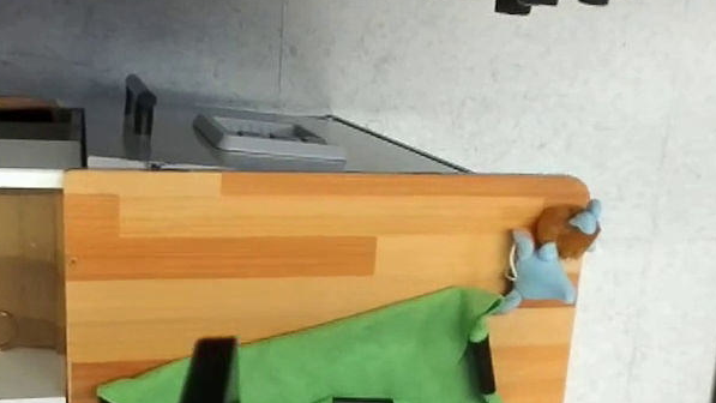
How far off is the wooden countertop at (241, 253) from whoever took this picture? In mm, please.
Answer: 592 mm
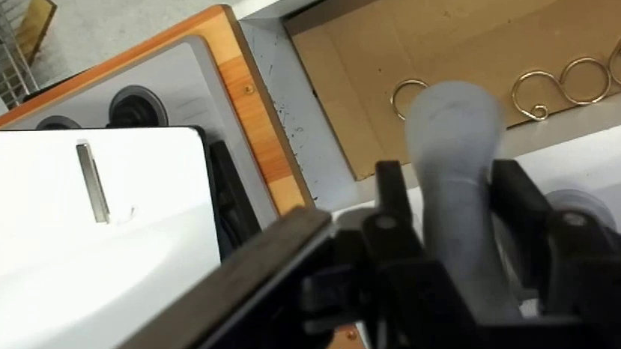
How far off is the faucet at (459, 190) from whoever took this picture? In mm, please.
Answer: 158 mm
